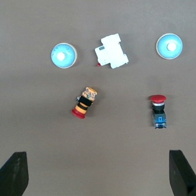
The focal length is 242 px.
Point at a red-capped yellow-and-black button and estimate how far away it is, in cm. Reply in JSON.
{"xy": [84, 103], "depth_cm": 60.0}
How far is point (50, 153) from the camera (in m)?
0.647
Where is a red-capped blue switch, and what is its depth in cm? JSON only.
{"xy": [159, 110], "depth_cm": 59.1}
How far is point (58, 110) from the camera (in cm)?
63.3
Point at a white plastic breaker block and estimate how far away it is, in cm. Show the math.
Pixel: (111, 51)
Edges: (104, 37), (115, 67)
Apparent size = √((115 - 104)² + (67 - 37)²) = 32 px
Real size ≈ 7.6 cm
Depth = focal length × real size / apparent size = 242 × 7.6 / 32 = 57.5 cm
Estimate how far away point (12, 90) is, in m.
0.633
